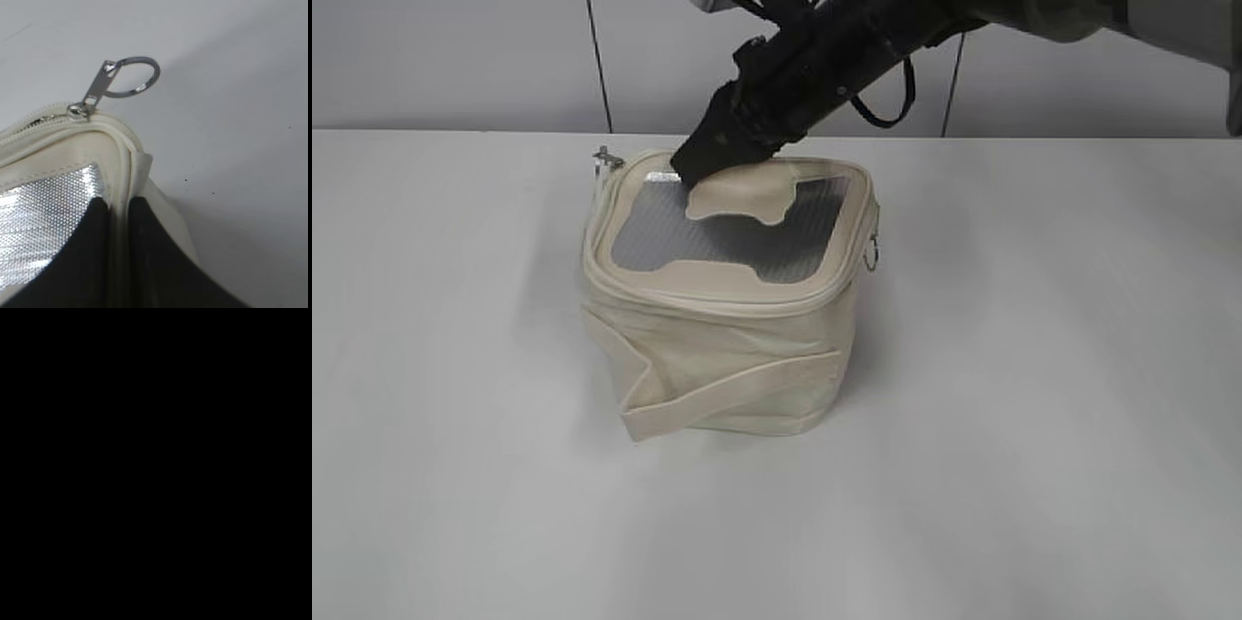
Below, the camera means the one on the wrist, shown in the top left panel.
distance from fingertips to the slider near (97, 87): 19 cm
